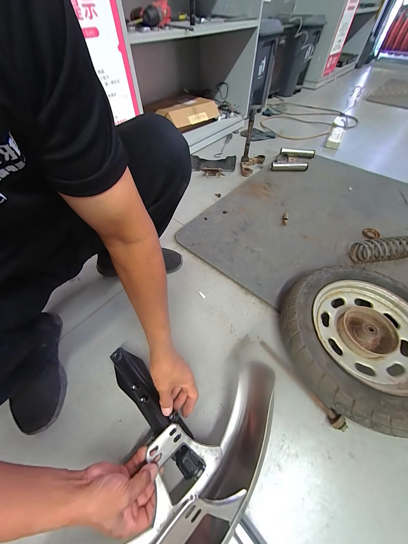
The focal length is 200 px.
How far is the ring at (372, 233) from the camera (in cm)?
76.8
